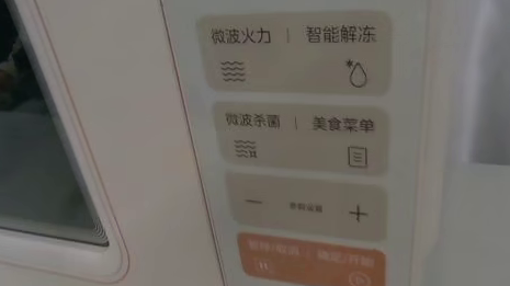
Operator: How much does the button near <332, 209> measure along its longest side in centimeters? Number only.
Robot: 5.7
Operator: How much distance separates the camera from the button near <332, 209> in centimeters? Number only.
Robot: 14.9
